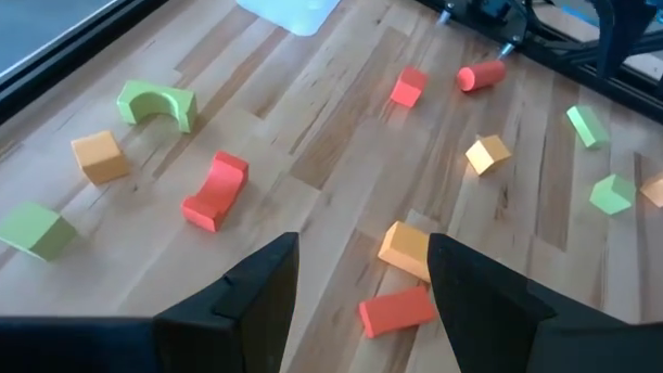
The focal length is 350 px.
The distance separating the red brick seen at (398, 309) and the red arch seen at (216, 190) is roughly nineteen centimetres.
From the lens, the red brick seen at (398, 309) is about twenty-nine centimetres away.
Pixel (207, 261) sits twenty-nine centimetres from the camera.
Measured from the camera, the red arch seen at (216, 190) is thirty-one centimetres away.
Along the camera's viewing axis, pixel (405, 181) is thirty-seven centimetres out.
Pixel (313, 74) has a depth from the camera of forty-two centimetres.
